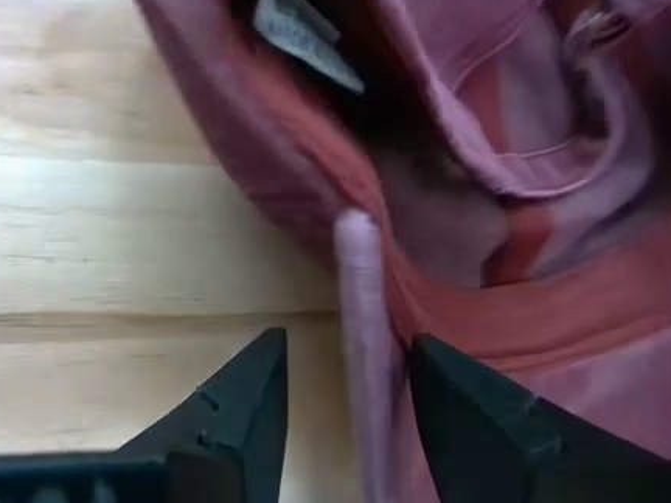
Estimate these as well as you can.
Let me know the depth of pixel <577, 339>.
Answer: Approximately 16.3 cm.
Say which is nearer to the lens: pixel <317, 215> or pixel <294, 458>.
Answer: Pixel <317, 215>.
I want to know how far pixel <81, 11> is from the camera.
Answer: Approximately 13.2 cm.
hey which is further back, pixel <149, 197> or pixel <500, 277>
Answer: Pixel <500, 277>.
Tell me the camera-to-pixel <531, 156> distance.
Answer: Approximately 16.8 cm.
